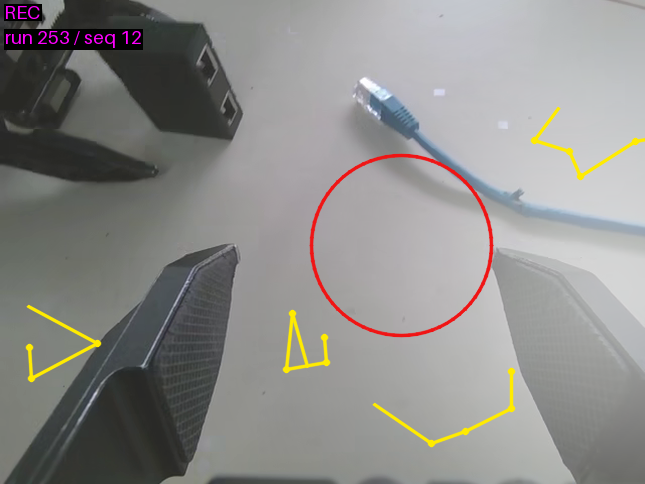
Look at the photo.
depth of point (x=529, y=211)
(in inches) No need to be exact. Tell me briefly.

It's roughly 6 in from the lens.

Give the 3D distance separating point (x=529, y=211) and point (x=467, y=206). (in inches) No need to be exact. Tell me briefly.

1 in or so.

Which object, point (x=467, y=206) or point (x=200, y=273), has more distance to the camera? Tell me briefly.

Point (x=467, y=206) is farther.

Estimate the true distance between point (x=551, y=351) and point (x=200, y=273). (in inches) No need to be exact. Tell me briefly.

Roughly 3 in.

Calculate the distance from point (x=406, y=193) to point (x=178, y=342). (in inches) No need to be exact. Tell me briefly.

approx 5 in

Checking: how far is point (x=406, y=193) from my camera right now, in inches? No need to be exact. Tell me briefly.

Roughly 7 in.

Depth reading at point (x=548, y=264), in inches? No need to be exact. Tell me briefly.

3 in.

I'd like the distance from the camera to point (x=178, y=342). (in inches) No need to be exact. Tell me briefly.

Looks like 3 in.

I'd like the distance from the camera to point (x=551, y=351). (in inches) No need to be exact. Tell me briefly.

It's roughly 3 in from the lens.

